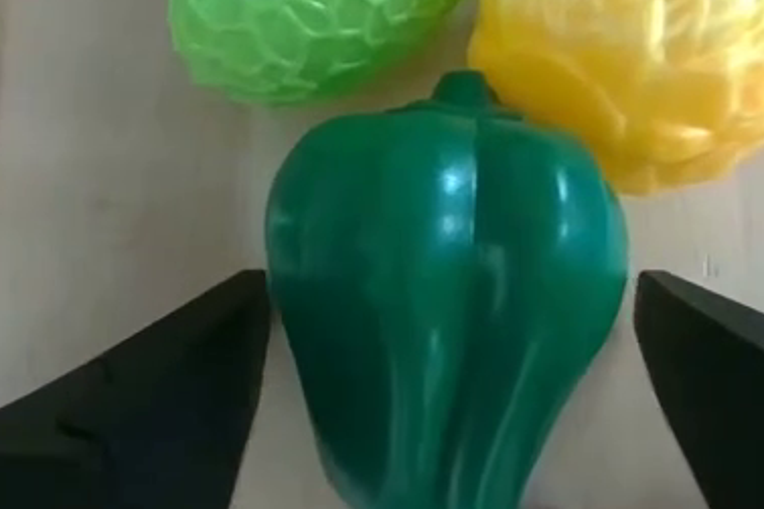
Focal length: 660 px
- With zero at the image's left edge, would a horizontal ruler reading at the dark green pepper at (448, 230) exceed one at the yellow pineapple?
- no
- Which side of the dark green pepper at (448, 230), right or left, should a spoon go if it must sit between the dark green pepper at (448, 230) and the yellow pineapple in the picture?
- right
- If you crop this photo a little at a time from the top edge, which of the dark green pepper at (448, 230) or the yellow pineapple gets cut off first?
- the yellow pineapple
